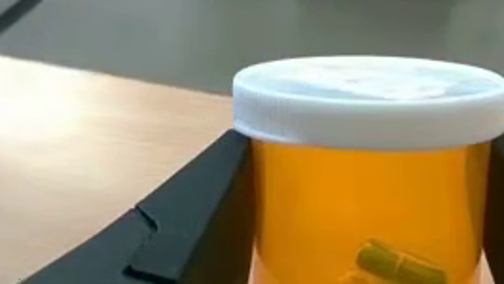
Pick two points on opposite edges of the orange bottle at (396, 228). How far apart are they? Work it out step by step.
Real span ≈ 3.5 cm
Opposite edges: (256, 228), (482, 228)
Apparent span = 482 − 256 = 226 px
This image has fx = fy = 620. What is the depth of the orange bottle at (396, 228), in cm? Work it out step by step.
Distance = focal length × real span / apparent span = 620 × 3.5 / 226 = 9.6 cm
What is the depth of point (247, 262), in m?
0.09
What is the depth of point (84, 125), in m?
0.20
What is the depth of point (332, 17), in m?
2.15
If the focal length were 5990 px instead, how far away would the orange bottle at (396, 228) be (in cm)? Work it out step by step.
Distance = focal length × real span / apparent span = 5990 × 3.5 / 226 = 92.8 cm
